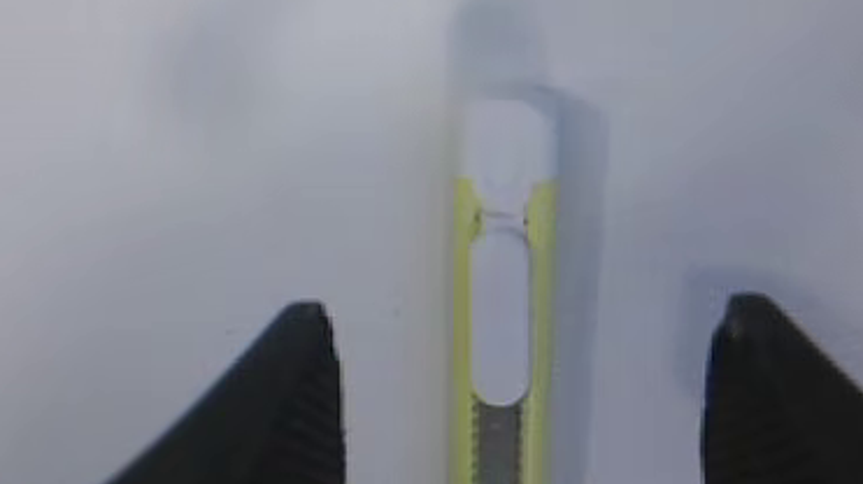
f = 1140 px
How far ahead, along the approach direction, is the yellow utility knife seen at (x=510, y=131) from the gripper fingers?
4.8 centimeters
